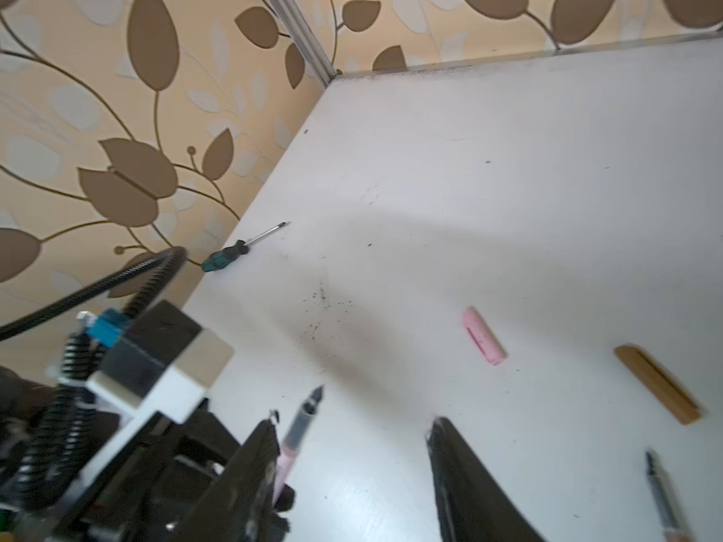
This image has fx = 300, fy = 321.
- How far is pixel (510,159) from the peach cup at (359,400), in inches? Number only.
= no peach cup in view
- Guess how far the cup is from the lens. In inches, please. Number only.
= no cup in this image
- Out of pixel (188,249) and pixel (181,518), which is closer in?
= pixel (181,518)
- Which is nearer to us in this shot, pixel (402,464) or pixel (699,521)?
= pixel (699,521)
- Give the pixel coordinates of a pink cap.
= (485,335)
